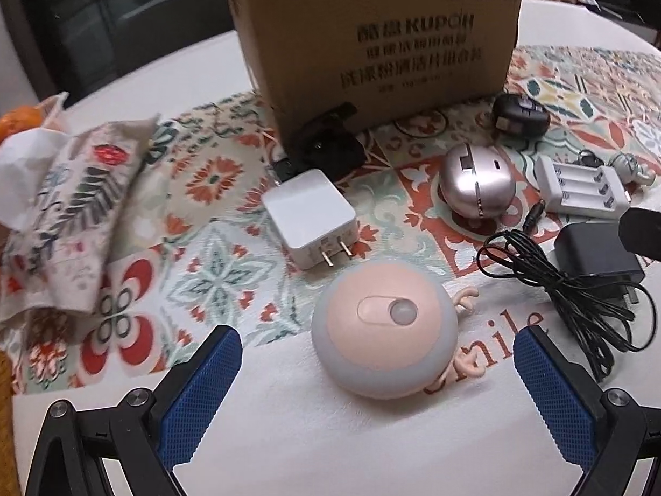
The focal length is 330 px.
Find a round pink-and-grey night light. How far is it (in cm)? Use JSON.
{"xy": [384, 329], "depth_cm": 13.7}
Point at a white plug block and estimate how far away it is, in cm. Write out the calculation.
Location: (310, 217)
Opposite edges: (280, 243), (344, 197)
Span in the image = sqrt((344 - 280)^2 + (243 - 197)^2) = 79 px
Actual span: about 4.6 cm
Distance from the camera = focal length * actual span / span in the image = 330 * 4.6 / 79 = 19.2 cm
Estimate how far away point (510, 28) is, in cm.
23.6
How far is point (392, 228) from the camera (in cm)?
20.8
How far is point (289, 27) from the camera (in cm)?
16.7
